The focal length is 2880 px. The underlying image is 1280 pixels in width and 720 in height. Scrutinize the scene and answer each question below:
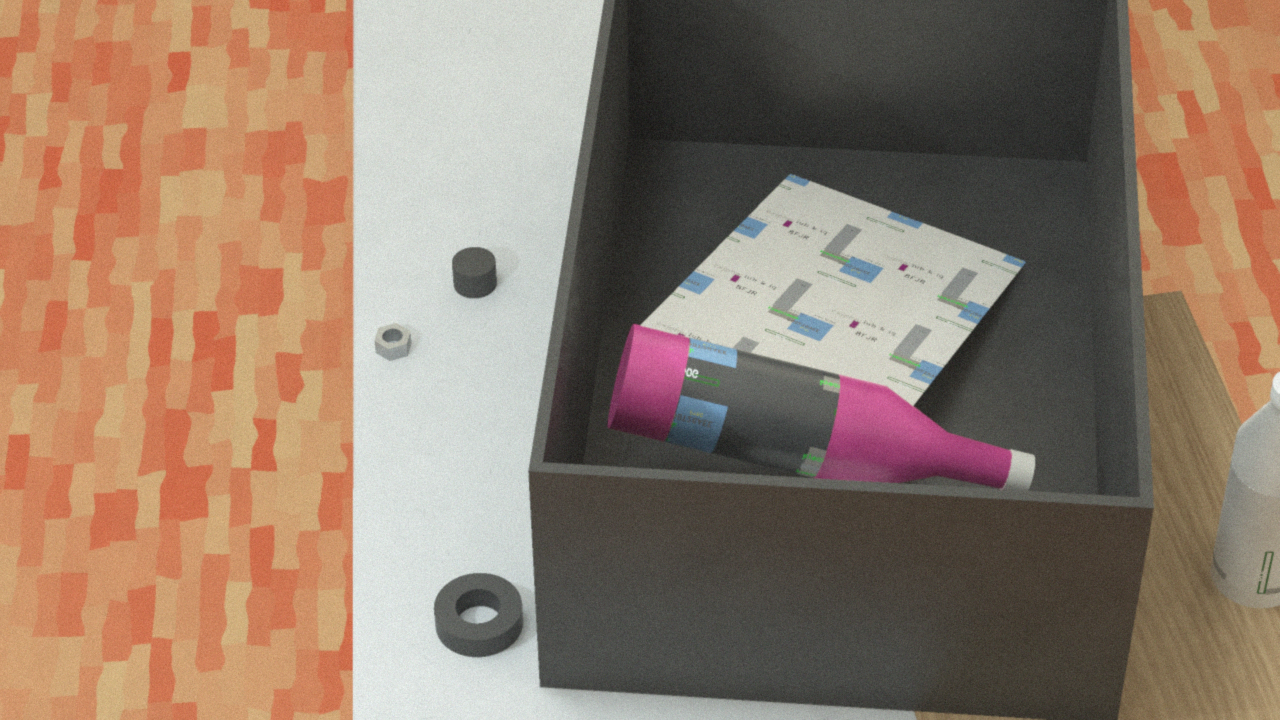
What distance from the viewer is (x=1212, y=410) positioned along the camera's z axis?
2196 millimetres

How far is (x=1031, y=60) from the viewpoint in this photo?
7.648 feet

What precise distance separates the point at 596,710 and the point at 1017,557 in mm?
323

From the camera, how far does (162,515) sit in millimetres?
3179

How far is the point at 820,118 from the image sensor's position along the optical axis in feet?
7.851

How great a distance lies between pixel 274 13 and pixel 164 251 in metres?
0.476

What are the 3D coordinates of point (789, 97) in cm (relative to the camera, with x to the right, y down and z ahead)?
(12.4, -21.7, 238.0)

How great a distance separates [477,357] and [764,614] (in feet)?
1.360

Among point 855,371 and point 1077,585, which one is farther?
point 855,371

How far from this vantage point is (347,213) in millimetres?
3534

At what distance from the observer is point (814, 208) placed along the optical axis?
7.659ft

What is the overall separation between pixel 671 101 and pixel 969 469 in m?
0.503

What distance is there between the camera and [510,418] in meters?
2.199

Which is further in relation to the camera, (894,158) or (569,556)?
(894,158)

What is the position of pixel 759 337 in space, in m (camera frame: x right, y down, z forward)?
(0.090, -0.017, 2.167)

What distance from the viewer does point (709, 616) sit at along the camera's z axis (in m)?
1.941

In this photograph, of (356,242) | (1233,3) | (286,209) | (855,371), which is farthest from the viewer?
(1233,3)
